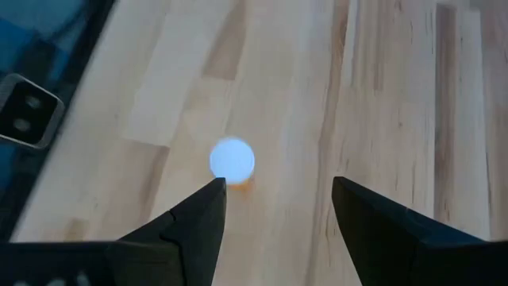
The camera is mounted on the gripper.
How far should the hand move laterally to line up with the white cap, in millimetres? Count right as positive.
-26
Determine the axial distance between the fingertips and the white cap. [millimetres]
42
